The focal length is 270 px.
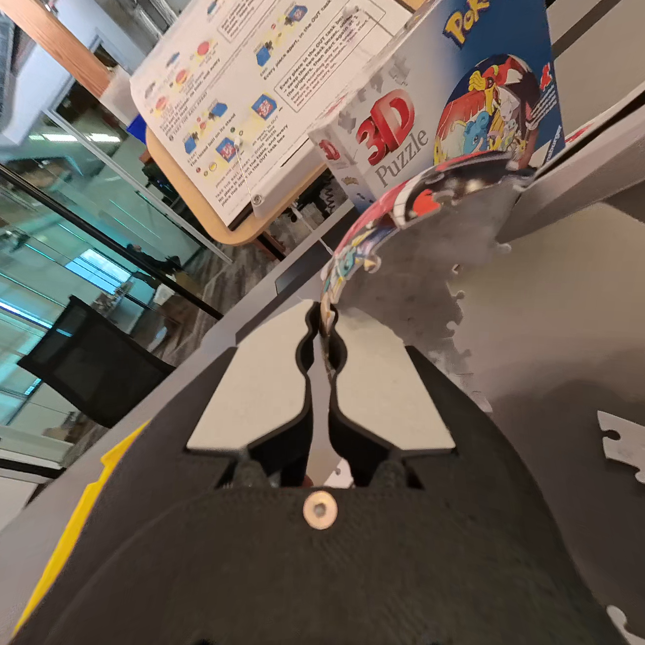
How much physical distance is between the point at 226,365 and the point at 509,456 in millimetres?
79

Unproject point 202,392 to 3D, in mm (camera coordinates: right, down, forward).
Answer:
(-34, 20, 77)

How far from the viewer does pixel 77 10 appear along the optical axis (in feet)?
8.231

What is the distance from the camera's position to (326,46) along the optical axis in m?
0.293

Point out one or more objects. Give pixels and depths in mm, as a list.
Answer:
- instruction board (244, 104): 320 mm
- shell (429, 237): 129 mm

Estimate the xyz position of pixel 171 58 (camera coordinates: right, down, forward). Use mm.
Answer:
(-204, -357, 366)

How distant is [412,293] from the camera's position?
0.532 ft

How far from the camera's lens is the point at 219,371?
8.4 cm

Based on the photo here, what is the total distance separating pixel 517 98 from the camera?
235 mm

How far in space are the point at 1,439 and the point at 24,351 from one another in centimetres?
166.5

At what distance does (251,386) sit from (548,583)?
0.071 m

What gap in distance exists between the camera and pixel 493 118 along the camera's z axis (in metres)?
0.235

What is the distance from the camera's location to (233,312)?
68.2 centimetres

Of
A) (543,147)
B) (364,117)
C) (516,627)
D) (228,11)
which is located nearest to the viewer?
(516,627)

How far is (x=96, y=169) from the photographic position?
4.454 m

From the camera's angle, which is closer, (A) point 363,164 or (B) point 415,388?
(B) point 415,388

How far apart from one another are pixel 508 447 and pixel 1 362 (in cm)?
632.8

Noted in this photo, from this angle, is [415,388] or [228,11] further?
[228,11]
